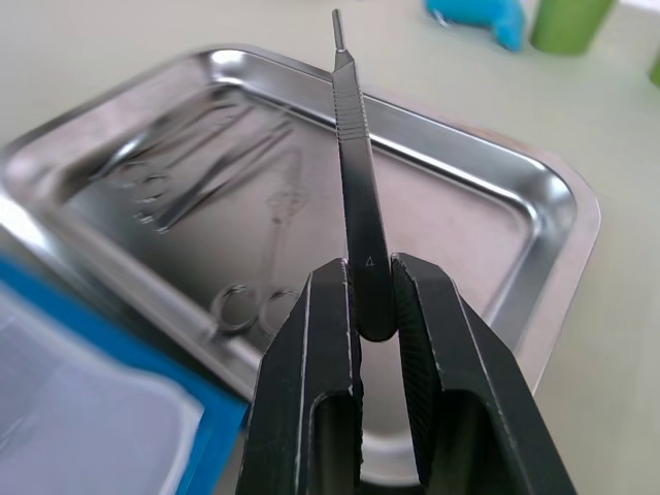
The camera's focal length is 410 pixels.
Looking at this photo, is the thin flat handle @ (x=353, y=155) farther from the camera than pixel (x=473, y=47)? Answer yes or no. No
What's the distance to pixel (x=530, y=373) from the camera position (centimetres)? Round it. Approximately 15 cm.
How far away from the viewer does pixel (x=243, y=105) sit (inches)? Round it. Pixel (x=243, y=105) sits about 12 in away.
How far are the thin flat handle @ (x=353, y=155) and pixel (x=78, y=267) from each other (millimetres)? I'd say 148 mm.
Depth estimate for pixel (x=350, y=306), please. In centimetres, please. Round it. The depth is 7 cm.
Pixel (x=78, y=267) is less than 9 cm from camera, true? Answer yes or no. No
